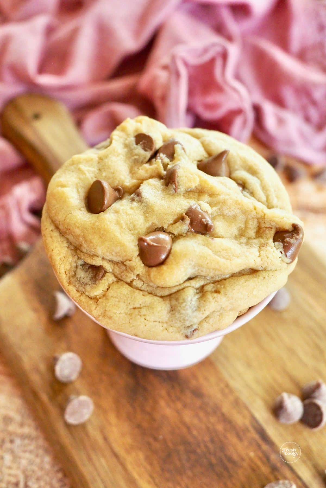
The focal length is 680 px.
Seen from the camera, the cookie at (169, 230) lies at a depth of 232 mm.
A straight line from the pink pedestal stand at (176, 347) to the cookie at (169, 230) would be 51 mm long.
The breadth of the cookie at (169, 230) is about 90 mm.
